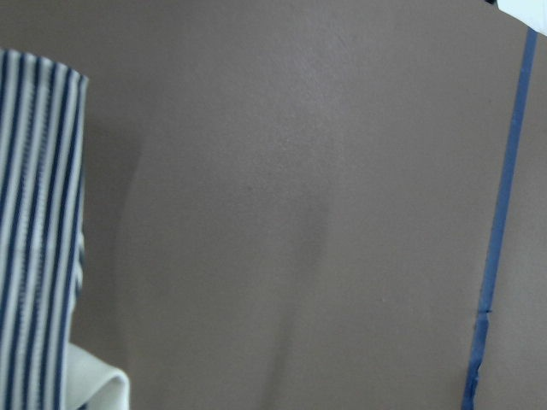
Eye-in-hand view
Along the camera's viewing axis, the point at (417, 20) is 28.3 cm out.
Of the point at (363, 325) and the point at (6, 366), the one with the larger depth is the point at (363, 325).
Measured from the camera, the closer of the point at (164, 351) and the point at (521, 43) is the point at (164, 351).
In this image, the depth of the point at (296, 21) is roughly 25.6 cm.
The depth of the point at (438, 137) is 27.5 cm.
